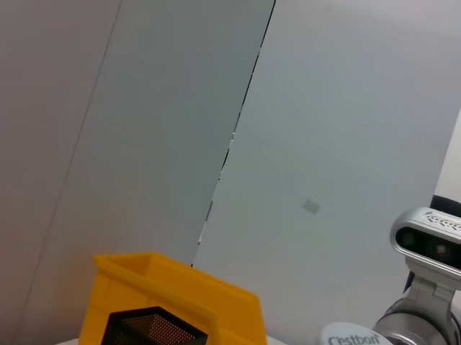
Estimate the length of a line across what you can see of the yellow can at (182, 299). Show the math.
Real size ~ 21.8 cm
Endpoints: (90, 299), (258, 299)
Apparent size = 258 - 90 = 168 px
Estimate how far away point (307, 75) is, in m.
0.879
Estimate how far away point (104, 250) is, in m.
0.648
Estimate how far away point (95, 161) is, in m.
0.583
